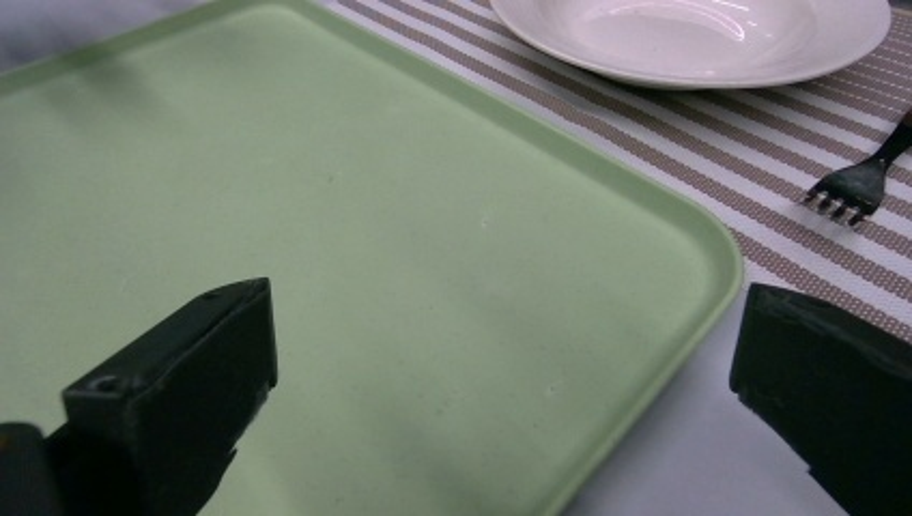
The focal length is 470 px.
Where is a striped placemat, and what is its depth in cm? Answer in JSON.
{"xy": [743, 145], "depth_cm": 22.9}
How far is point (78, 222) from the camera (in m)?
0.213
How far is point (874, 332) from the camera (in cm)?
6.8
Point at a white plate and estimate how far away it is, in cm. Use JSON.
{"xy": [659, 44], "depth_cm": 27.8}
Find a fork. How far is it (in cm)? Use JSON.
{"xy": [844, 198], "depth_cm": 20.0}
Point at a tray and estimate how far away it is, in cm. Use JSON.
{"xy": [241, 145], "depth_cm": 24.3}
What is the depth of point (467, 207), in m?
0.206
